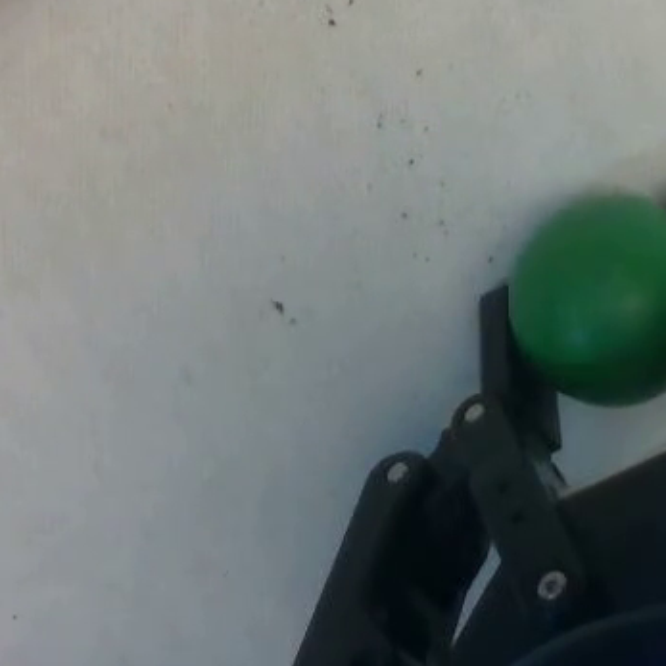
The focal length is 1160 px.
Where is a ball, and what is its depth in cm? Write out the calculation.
Position in the image: (607, 300)
Endpoints: (591, 197), (621, 406)
Apparent size = √((621 - 591)² + (406 - 197)²) = 211 px
Actual size ≈ 4.3 cm
Depth = focal length · actual size / apparent size = 1160 · 4.3 / 211 = 23.6 cm
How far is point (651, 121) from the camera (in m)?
0.245
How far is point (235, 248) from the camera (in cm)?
25.4
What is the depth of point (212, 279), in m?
0.258
